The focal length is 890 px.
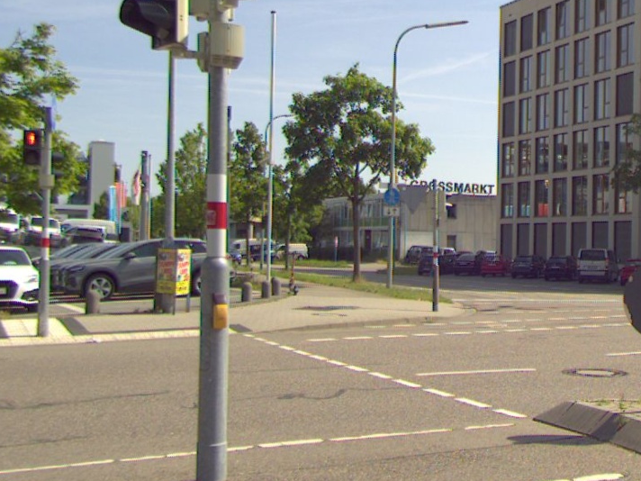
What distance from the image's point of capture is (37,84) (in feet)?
58.1

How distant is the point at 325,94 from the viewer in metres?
32.7

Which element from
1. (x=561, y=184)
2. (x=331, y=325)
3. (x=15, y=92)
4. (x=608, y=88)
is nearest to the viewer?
(x=331, y=325)

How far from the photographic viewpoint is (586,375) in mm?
9252

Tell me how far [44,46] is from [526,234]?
203 ft

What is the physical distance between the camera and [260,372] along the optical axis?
971 centimetres

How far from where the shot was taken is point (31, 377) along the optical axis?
9.75 metres

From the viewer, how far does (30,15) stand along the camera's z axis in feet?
53.4

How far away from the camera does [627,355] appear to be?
36.2 feet

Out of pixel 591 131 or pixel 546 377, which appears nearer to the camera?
pixel 546 377

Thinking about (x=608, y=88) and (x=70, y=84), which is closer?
(x=70, y=84)

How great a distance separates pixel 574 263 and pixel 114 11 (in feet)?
150

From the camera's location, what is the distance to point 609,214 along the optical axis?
63792mm

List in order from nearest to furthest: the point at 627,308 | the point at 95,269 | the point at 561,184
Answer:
1. the point at 627,308
2. the point at 95,269
3. the point at 561,184

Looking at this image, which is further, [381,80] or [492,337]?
[381,80]

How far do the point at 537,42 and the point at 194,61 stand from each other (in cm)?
7183

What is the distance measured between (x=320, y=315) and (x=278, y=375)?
7.73 meters

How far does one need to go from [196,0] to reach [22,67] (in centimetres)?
1285

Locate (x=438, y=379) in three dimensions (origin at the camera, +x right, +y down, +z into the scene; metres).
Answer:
(1.25, 1.39, 9.16)

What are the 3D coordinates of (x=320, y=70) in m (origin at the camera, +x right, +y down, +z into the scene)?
(0.10, -6.06, 33.44)

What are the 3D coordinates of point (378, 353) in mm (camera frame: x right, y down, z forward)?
(772, 1385, 11378)

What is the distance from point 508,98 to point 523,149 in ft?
16.4

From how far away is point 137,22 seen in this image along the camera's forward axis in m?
5.11
